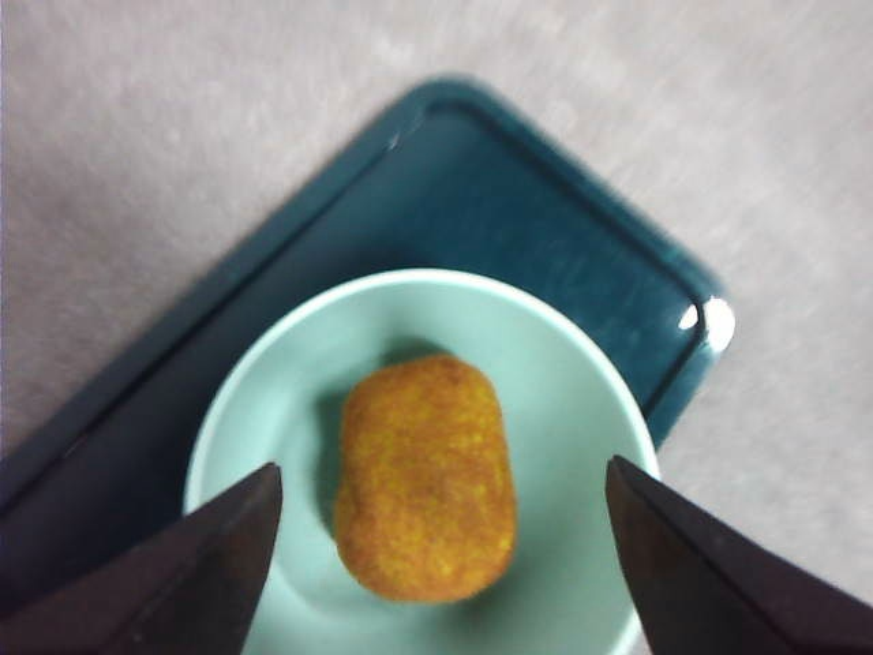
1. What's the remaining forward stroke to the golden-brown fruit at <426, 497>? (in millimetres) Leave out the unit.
36
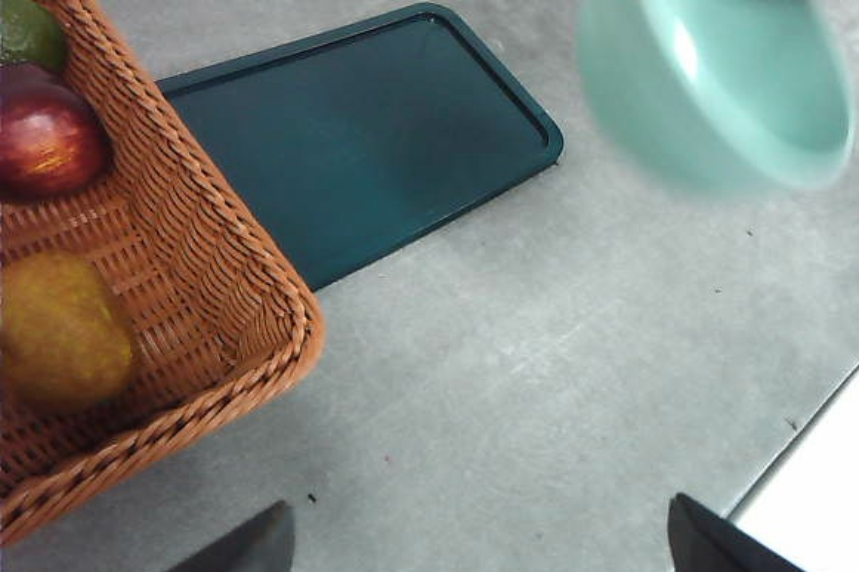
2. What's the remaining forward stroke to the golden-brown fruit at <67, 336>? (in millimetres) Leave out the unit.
159
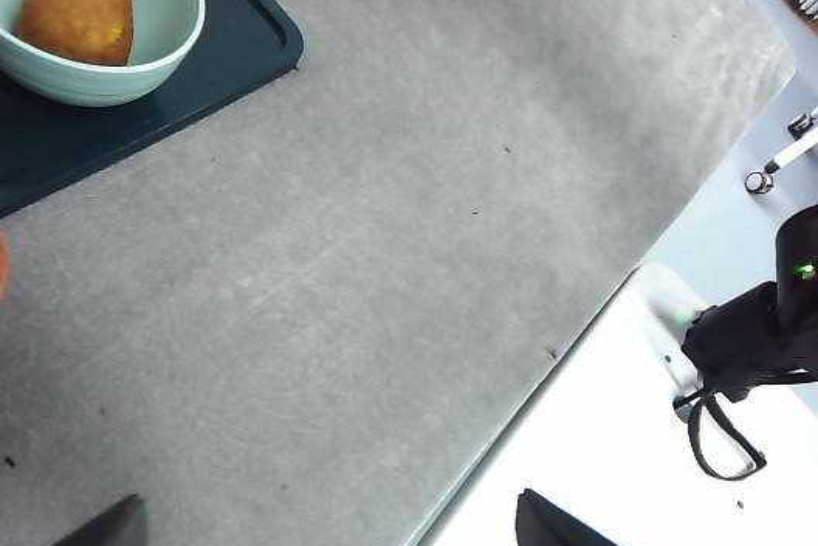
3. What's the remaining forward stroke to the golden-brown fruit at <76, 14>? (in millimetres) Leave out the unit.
273
